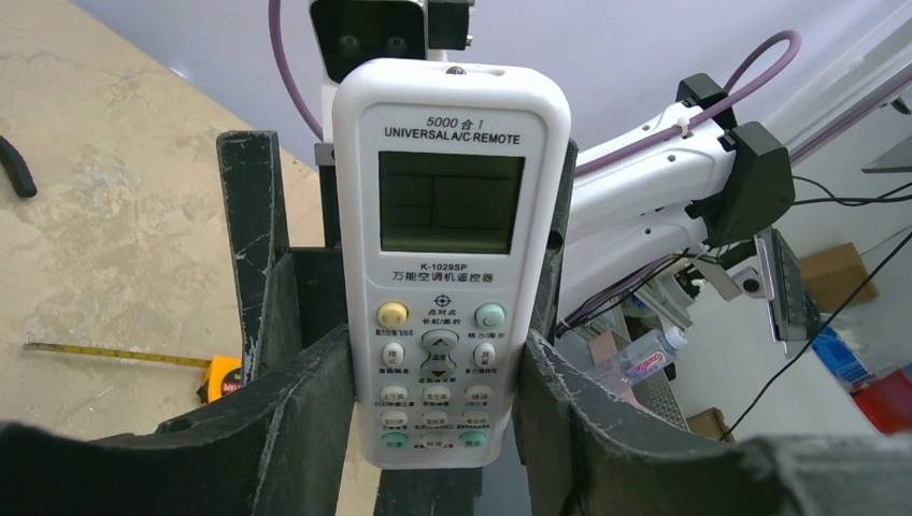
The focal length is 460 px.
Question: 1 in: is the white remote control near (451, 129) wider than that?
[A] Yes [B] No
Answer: [A]

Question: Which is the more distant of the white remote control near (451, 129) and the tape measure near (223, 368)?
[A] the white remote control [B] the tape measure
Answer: [B]

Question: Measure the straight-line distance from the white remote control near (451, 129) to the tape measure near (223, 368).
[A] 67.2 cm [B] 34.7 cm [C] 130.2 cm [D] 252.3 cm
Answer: [B]

